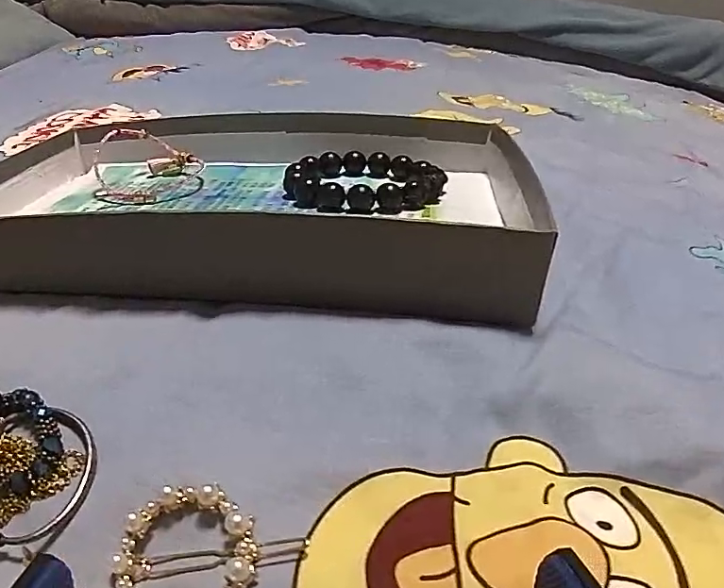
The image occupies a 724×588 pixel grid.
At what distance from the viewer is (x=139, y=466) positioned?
148 mm

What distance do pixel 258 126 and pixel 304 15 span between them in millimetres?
951

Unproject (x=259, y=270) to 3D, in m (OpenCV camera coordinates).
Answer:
(-0.036, -0.009, 0.201)

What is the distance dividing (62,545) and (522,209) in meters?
0.23

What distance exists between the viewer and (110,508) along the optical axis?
13.8cm

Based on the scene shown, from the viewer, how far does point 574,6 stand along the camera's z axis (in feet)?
3.67

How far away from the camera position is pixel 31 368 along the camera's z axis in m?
0.18

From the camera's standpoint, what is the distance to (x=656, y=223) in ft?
1.05

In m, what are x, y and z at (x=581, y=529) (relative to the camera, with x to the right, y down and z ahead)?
(0.058, 0.058, 0.133)

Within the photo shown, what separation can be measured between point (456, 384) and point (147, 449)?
0.306ft

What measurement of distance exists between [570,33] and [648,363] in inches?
44.68

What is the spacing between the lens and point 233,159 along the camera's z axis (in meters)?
0.37

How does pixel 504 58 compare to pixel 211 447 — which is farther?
pixel 504 58

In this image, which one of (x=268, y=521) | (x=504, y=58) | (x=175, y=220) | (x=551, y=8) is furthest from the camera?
(x=551, y=8)

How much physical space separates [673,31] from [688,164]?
82.7cm

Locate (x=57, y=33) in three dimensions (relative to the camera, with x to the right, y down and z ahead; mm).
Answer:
(-675, -644, 1128)

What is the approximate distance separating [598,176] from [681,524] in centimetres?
30.9

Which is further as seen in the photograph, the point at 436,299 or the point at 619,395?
the point at 436,299

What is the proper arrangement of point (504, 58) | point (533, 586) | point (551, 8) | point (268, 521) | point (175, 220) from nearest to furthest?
point (533, 586)
point (268, 521)
point (175, 220)
point (504, 58)
point (551, 8)

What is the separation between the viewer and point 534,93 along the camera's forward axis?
697 millimetres

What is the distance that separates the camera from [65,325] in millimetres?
200

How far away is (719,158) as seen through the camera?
0.55 m

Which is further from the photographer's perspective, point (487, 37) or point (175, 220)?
point (487, 37)
